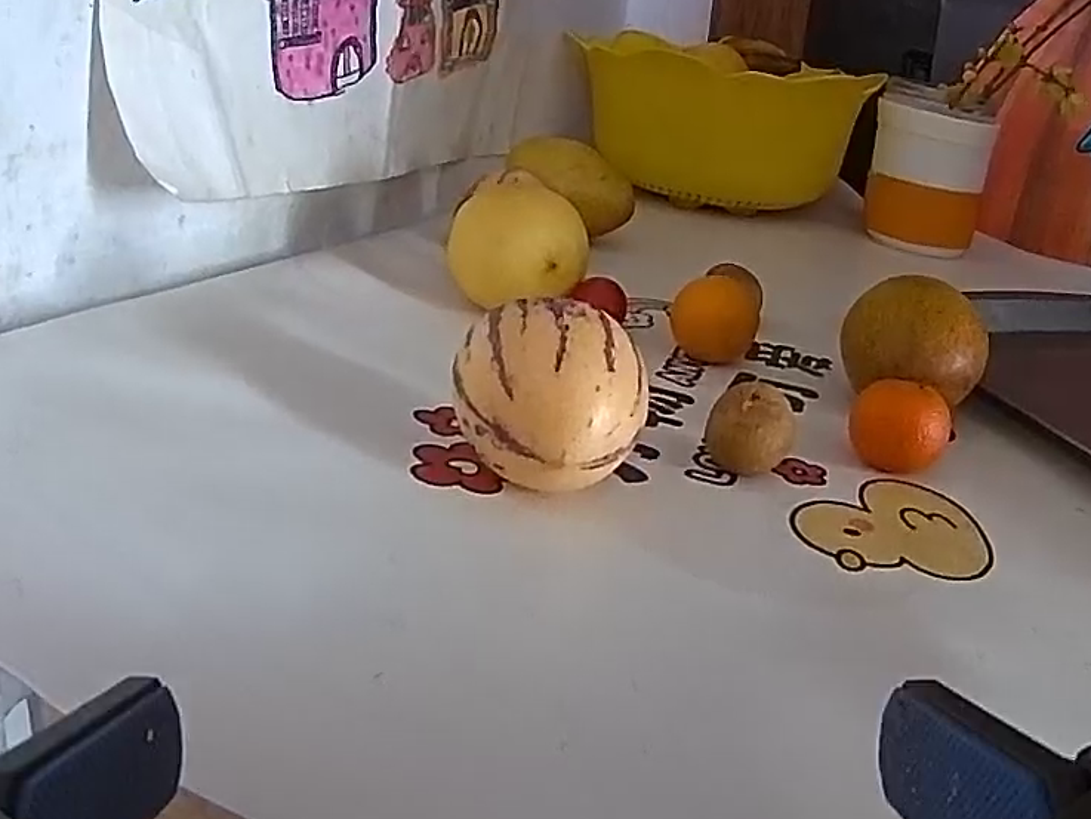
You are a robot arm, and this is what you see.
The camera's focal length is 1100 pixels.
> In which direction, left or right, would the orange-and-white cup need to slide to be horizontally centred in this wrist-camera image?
left
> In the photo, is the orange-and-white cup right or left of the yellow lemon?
right
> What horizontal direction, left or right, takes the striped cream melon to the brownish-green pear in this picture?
right
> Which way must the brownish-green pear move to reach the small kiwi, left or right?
left
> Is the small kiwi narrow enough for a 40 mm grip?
yes
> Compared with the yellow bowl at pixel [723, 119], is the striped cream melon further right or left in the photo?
left
